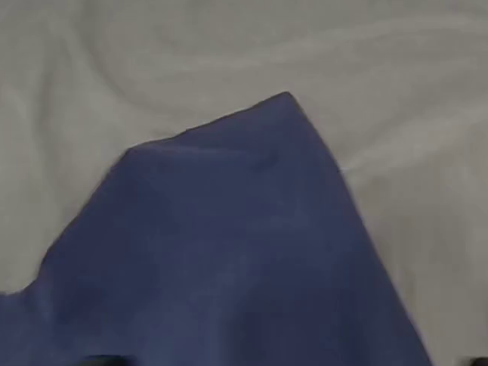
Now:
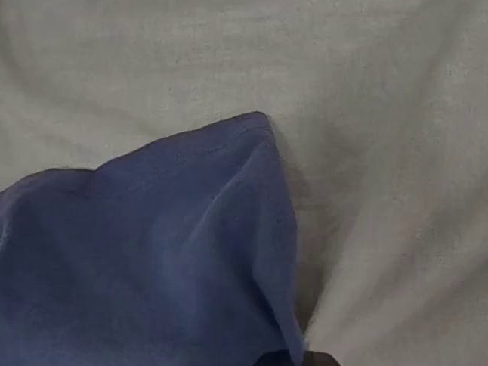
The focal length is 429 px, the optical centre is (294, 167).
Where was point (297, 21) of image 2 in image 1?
[328, 49]
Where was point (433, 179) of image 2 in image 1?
[431, 130]
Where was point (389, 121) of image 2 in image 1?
[398, 100]
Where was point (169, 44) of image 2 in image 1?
[239, 70]
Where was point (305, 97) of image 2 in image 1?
[339, 92]
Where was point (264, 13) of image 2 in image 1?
[305, 46]
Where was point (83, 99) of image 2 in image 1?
[180, 107]
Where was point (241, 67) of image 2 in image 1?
[293, 79]
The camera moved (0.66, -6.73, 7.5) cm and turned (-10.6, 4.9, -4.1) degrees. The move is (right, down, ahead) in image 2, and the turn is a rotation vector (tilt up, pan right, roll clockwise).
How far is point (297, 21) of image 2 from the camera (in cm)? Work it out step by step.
Same point in image 1: (328, 49)
Lens distortion: too large to triangulate
Depth ≈ 22.0 cm
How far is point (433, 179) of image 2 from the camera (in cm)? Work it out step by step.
Same point in image 1: (431, 130)
Lens distortion: too large to triangulate
Depth ≈ 16.9 cm
